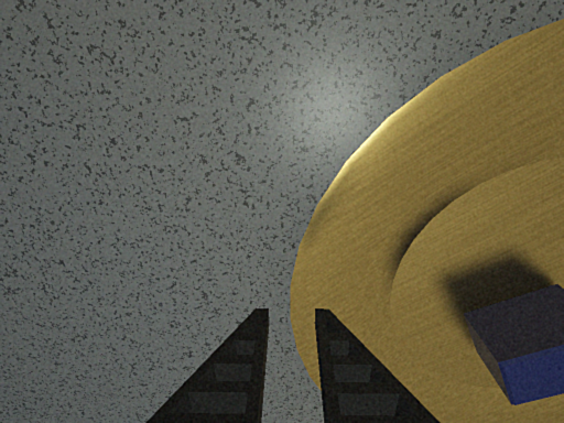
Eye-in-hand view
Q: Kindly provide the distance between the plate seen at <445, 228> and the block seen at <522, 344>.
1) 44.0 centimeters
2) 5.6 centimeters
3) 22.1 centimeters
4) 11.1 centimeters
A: 2)
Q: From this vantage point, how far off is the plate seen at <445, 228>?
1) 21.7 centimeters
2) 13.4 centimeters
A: 2)
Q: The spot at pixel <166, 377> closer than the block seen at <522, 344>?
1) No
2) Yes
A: 1)
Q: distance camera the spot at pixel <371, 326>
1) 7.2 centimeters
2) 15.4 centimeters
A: 2)
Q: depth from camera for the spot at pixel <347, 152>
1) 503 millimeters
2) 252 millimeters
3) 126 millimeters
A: 3)
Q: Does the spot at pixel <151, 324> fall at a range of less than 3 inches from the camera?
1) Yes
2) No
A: 2)
